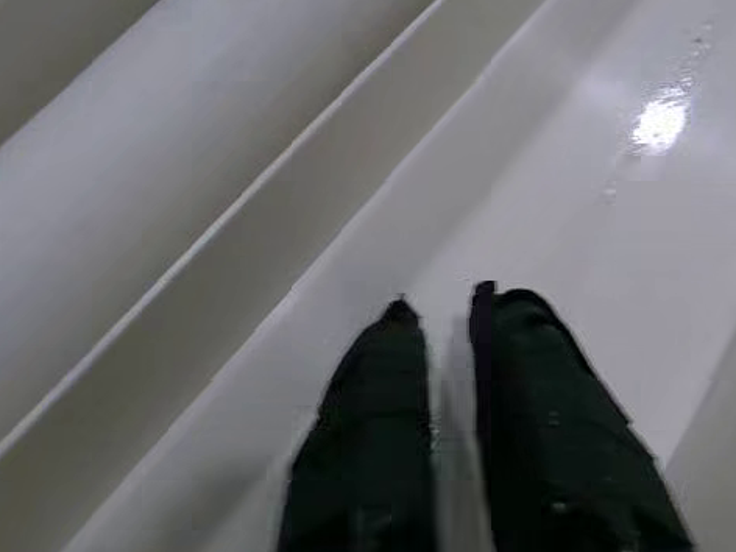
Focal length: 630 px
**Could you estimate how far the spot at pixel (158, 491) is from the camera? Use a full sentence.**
The distance from the camera to the spot at pixel (158, 491) is 4 in.

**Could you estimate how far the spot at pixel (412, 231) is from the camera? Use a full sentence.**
The distance from the camera to the spot at pixel (412, 231) is 4 in.

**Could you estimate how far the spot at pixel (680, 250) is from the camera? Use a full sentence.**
The distance from the camera to the spot at pixel (680, 250) is 5 in.

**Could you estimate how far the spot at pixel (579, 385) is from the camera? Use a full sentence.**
The distance from the camera to the spot at pixel (579, 385) is 3 in.

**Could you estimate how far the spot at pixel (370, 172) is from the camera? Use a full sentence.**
The distance from the camera to the spot at pixel (370, 172) is 4 in.

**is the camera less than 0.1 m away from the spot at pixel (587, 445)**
yes

